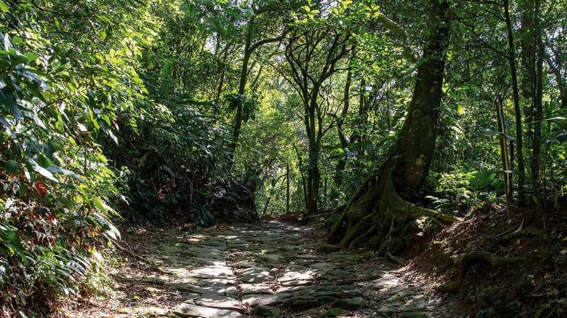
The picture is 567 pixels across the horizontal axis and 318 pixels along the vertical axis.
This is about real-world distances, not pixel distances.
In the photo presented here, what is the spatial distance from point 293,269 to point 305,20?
19.1 ft

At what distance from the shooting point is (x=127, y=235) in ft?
26.6

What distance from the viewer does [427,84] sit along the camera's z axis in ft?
25.4

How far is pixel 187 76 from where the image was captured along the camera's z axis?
56.9 feet

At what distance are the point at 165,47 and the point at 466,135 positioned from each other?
8.25 m

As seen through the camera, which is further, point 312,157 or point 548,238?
point 312,157

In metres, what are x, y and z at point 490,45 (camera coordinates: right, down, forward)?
(2.69, -1.48, 5.43)

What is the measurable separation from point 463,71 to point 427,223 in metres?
3.64

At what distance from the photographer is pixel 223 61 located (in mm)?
16484

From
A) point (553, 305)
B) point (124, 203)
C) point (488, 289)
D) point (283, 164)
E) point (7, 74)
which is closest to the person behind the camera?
point (7, 74)

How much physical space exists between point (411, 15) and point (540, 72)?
94.7 inches

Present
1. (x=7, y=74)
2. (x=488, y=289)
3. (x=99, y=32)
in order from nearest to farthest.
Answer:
1. (x=7, y=74)
2. (x=488, y=289)
3. (x=99, y=32)

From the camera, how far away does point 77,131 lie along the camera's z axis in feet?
12.7

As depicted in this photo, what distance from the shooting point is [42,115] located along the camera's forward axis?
11.4ft

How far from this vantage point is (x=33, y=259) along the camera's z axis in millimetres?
3229

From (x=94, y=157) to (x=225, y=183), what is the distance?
32.9ft

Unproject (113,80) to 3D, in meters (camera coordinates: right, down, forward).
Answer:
(-1.47, -0.69, 3.62)

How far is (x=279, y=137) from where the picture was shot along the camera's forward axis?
79.9 feet

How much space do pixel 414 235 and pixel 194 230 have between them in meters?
5.86

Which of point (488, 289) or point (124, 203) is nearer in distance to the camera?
point (488, 289)

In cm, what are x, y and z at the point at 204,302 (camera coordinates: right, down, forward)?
(-90, 165, 479)

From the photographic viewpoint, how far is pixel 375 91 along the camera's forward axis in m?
14.2

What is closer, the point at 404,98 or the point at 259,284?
the point at 259,284
